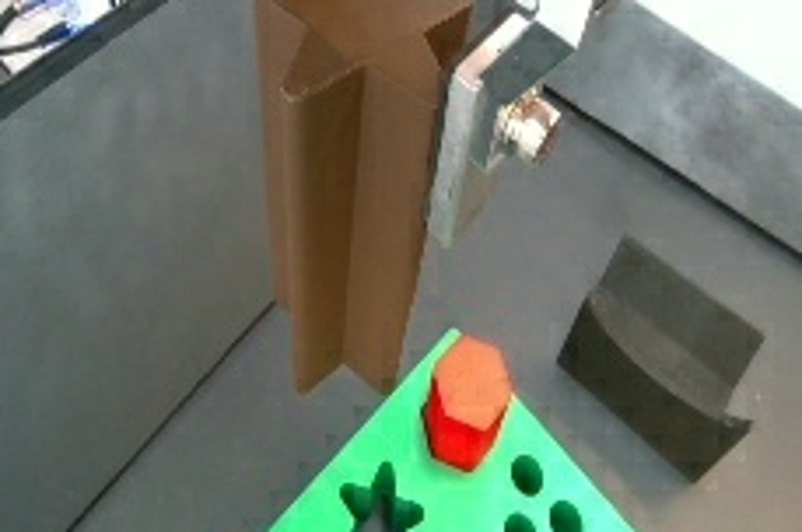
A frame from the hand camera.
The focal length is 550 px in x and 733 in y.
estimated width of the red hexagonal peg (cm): 4.4
